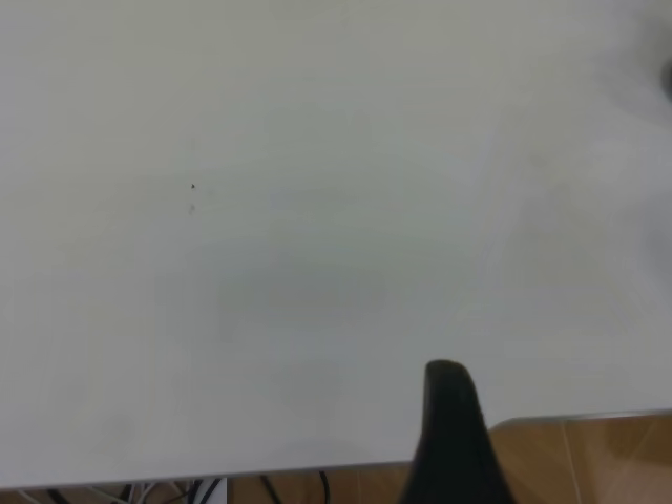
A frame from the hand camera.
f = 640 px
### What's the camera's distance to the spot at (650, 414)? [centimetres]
It's about 47.5 cm away.

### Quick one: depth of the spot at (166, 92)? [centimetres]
I'd estimate 58.8 cm.

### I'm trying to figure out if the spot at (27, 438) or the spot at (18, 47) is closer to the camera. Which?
I'd say the spot at (27, 438).

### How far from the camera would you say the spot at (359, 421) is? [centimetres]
Looks like 46.7 cm.

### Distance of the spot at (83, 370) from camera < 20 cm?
No.

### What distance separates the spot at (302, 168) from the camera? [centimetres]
I'd say 55.7 cm.

